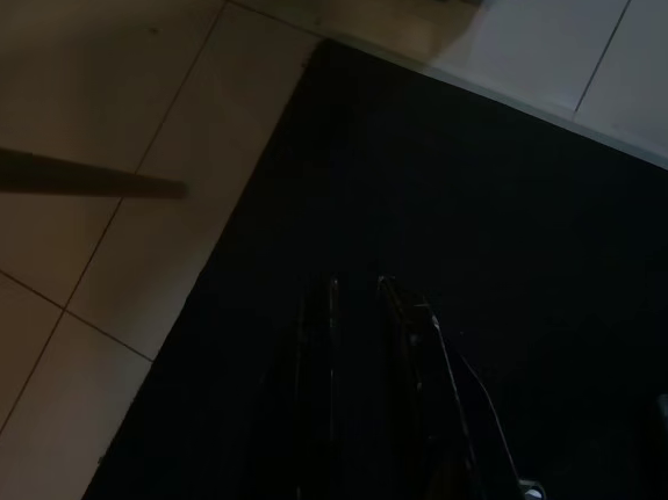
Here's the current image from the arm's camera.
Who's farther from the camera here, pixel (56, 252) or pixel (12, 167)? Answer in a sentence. Between pixel (56, 252) and pixel (12, 167), the greater distance from the camera belongs to pixel (56, 252).
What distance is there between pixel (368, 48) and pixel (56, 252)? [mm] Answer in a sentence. The direct distance between pixel (368, 48) and pixel (56, 252) works out to 662 millimetres.
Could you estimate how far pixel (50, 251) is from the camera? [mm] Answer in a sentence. From the look of it, pixel (50, 251) is 829 millimetres from the camera.
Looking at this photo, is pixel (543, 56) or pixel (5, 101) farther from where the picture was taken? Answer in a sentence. Seen from the camera, of pixel (543, 56) and pixel (5, 101) the further one is pixel (5, 101).
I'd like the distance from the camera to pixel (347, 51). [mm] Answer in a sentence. The distance between the lens and pixel (347, 51) is 800 millimetres.
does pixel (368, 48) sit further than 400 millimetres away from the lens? Yep.
